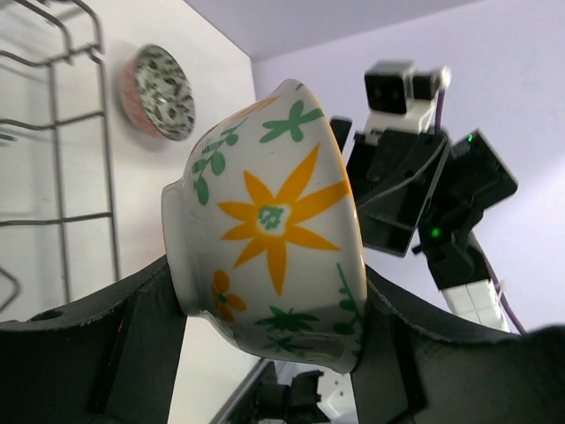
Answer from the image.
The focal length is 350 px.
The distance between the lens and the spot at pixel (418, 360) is 6.2 centimeters.
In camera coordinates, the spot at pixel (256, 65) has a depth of 92.4 centimeters.
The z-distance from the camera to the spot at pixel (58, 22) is 34.6 centimeters.
